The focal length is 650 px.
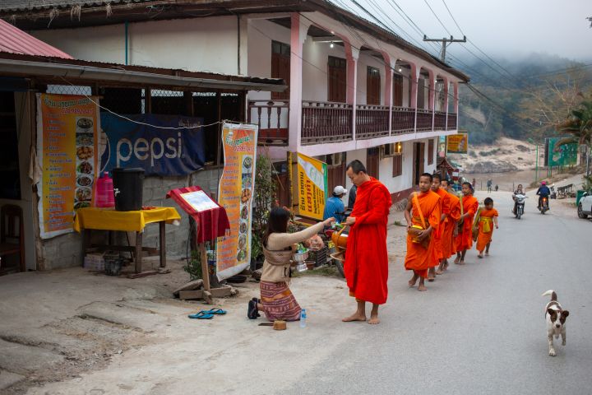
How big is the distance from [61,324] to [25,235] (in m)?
2.47

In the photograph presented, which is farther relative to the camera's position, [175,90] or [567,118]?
[567,118]

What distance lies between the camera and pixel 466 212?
529 inches

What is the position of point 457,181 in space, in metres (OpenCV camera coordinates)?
(8.73, -0.87, 35.19)

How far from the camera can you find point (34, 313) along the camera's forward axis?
667cm

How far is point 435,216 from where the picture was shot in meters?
9.91

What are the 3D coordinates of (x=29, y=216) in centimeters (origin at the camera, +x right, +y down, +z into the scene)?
(-345, 24, 843)

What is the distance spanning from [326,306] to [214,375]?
3.20 metres

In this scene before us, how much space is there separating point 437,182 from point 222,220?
460cm

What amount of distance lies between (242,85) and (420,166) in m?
23.8

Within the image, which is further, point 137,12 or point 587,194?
point 587,194

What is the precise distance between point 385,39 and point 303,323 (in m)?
13.0

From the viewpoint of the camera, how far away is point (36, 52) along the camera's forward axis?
9648 mm

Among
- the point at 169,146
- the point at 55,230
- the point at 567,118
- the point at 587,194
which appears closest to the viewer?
the point at 55,230

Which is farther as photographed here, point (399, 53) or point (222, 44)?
point (399, 53)

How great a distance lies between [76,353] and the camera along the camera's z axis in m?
5.86

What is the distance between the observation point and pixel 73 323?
258 inches

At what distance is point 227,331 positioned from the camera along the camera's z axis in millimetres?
7023

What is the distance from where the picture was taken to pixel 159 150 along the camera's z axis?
10305 millimetres

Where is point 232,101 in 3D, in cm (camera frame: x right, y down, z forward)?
(-119, -179, 1219)

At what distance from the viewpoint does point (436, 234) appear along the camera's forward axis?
10383 mm

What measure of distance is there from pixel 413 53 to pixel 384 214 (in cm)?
1630

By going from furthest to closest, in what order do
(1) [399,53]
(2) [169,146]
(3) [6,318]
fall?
1. (1) [399,53]
2. (2) [169,146]
3. (3) [6,318]
